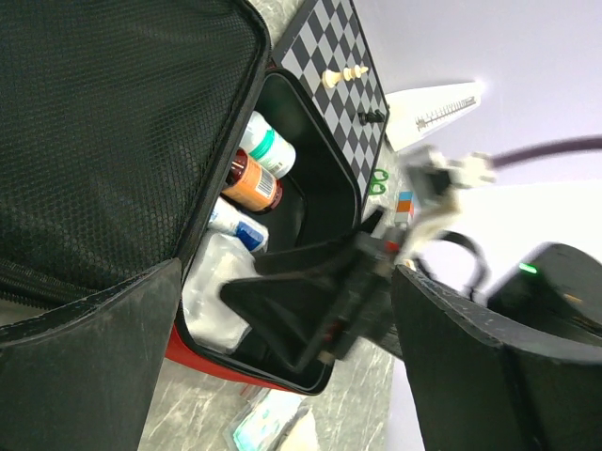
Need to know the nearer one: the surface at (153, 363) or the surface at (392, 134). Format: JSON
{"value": "surface at (153, 363)"}

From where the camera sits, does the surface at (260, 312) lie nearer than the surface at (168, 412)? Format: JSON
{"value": true}

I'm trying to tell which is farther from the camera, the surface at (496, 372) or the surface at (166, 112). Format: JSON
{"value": "surface at (166, 112)"}

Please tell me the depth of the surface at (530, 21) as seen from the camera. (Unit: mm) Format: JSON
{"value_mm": 620}

